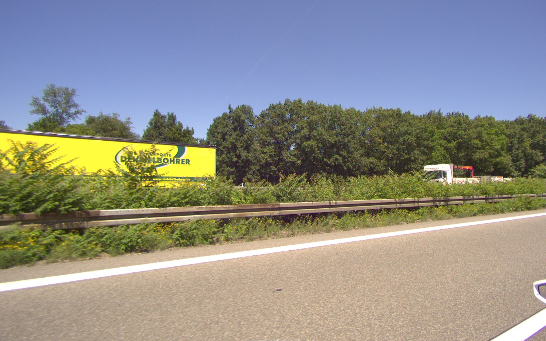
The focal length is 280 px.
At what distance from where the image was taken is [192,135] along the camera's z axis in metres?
60.5

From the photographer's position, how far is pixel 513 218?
9980 mm

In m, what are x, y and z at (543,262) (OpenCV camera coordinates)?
(4.71, 1.51, 4.91)

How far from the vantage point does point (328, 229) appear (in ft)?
24.0

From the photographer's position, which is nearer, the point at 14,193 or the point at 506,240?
the point at 14,193

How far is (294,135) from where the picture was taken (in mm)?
58678

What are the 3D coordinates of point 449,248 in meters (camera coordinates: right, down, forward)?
(3.60, 1.50, 5.78)

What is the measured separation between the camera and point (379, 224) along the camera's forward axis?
26.7 feet

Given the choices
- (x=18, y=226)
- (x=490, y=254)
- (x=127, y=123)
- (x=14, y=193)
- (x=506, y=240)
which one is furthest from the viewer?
(x=127, y=123)

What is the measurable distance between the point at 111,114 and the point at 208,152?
45.1m

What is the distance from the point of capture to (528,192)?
52.2ft

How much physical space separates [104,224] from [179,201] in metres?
1.49

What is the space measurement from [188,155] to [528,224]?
16.9 metres

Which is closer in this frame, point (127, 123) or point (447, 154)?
point (127, 123)

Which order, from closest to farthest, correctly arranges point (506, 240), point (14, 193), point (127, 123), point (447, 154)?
point (14, 193)
point (506, 240)
point (127, 123)
point (447, 154)

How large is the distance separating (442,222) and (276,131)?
163 feet

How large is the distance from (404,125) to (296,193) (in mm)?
58036

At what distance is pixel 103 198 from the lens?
5.57 m

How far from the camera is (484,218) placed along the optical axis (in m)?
10.1

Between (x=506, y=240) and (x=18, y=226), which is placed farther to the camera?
(x=506, y=240)

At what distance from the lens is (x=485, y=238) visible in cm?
667

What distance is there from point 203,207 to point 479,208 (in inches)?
491

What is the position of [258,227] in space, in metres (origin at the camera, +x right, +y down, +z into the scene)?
(-0.41, 1.28, 6.72)
